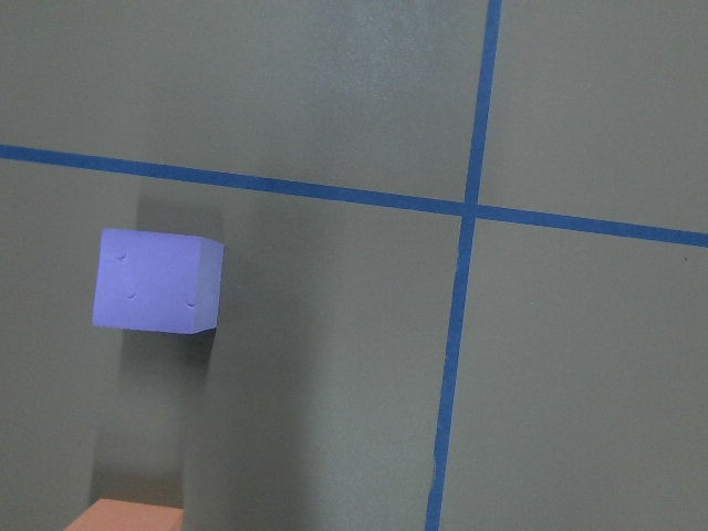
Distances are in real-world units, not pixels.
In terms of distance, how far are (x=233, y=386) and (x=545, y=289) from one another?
239 millimetres

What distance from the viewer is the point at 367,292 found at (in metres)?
0.38

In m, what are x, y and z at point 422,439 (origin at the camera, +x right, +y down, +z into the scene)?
(0.051, 0.127, 0.374)

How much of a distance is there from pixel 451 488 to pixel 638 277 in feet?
0.69

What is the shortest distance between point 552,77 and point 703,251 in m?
0.17

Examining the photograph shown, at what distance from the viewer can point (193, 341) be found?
37.0cm

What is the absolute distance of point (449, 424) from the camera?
1.229 ft

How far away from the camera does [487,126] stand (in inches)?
15.00

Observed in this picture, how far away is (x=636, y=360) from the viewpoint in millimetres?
381

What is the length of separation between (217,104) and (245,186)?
64 mm

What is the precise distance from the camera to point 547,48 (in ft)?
1.26

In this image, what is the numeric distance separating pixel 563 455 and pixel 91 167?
1.326 feet

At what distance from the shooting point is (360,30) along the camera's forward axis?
1.250ft

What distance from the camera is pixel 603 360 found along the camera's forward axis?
38.0 centimetres

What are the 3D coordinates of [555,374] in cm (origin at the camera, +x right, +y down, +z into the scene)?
(15.0, 8.1, 37.8)

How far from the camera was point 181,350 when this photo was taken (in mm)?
370

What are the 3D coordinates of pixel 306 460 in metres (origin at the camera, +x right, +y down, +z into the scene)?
(-0.033, 0.141, 0.370)

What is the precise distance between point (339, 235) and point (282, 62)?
0.13 m
